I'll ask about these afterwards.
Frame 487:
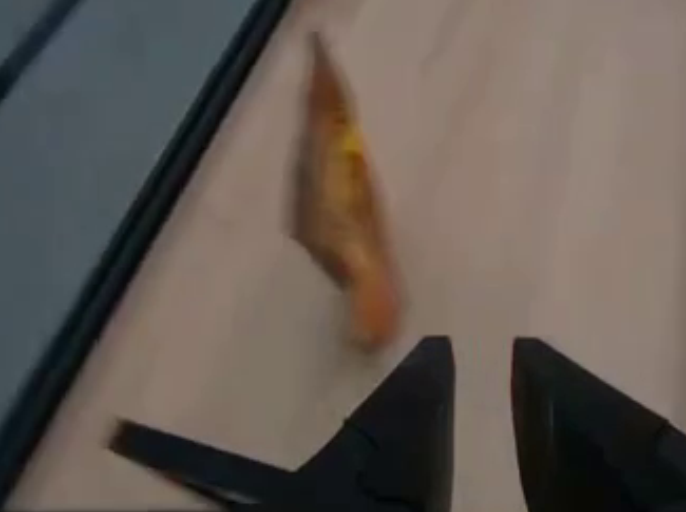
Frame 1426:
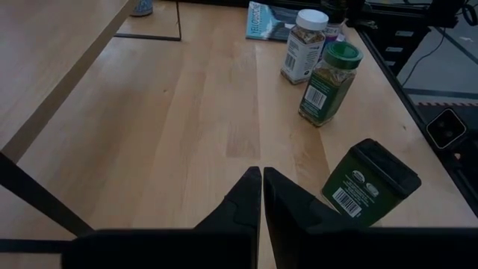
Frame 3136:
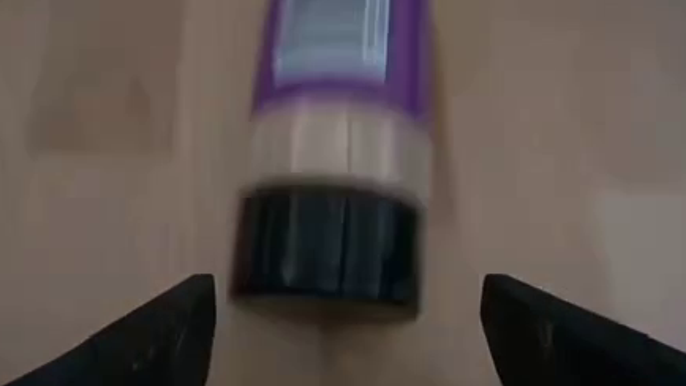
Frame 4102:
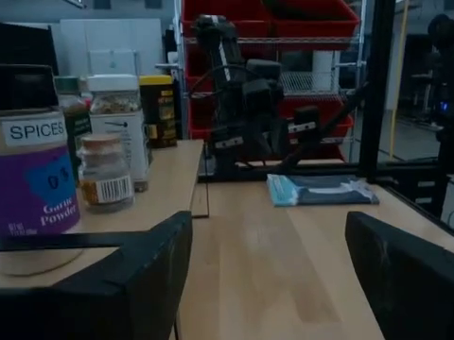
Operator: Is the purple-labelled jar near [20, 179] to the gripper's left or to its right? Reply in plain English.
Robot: For alignment with the purple-labelled jar near [20, 179], the direction of travel is left.
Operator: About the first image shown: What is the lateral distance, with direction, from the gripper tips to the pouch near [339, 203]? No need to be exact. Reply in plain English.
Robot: The horizontal offset in the image from the tool tip to the pouch near [339, 203] is 41 mm to the left.
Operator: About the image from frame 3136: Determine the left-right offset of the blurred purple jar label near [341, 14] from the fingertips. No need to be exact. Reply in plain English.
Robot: Centering the tool tip on the blurred purple jar label near [341, 14] calls for a sideways translation of 2 mm to the left.
